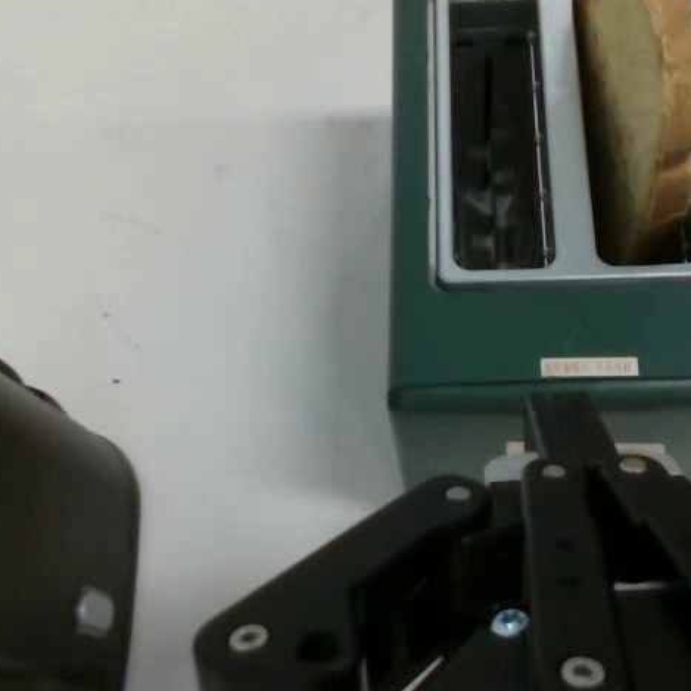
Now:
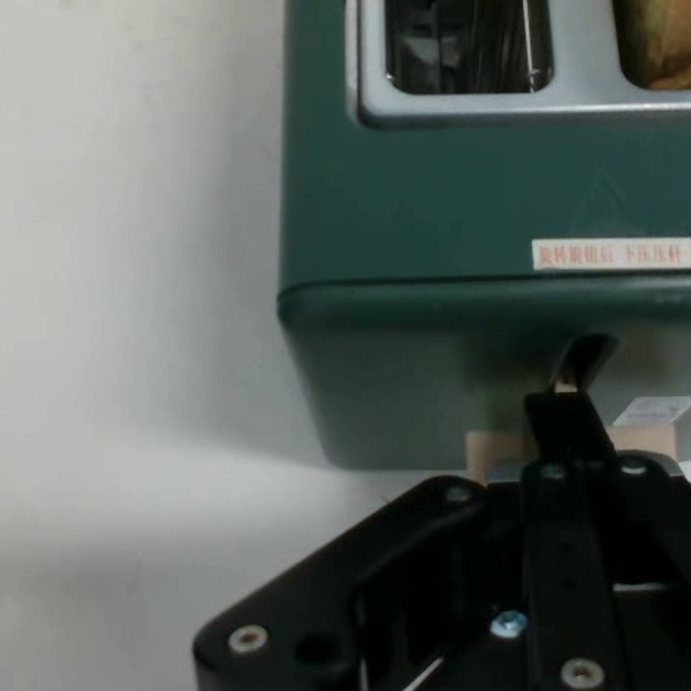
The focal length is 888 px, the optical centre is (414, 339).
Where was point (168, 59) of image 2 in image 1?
[293, 211]
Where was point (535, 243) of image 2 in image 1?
[542, 360]
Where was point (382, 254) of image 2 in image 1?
[450, 366]
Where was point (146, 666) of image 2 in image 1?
hidden
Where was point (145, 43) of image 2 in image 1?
[276, 199]
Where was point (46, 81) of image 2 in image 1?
[205, 228]
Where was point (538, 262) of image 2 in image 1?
[544, 372]
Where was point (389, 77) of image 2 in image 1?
[455, 259]
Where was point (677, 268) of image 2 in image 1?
[628, 376]
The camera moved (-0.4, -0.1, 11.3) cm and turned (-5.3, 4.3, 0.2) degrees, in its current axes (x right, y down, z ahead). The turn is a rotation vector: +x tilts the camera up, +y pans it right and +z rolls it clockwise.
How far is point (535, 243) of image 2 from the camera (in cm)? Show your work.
Same point in image 1: (542, 360)
Lens distortion: small
Corrected for the turn = (542, 360) rotated by (5.3, -4.3, -0.2) degrees = (475, 278)
Parallax in x = 475 - 535 = -60 px
Pixels from centre = 475 - 414 = 61 px
Depth = (focal length * move right - pixels from centre * move ahead) / parallax = (888 * (-0.4) - 61 * 11.3) / (-60) = (-355.2 - 689.3) / (-60) = -1044.5 / (-60) = 17.4 cm
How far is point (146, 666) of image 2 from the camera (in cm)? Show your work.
Same point in image 1: hidden, so can't triangulate
Estimated depth: about 29.1 cm
